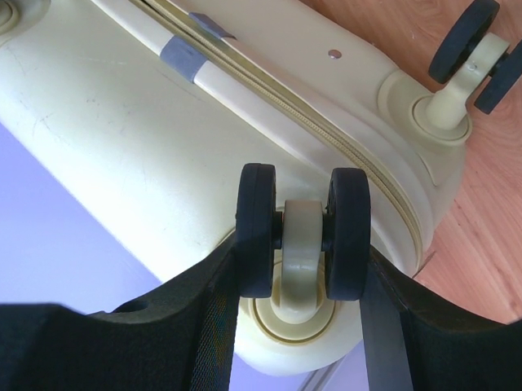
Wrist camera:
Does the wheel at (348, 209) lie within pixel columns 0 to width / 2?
No
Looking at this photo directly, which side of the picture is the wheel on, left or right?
Right
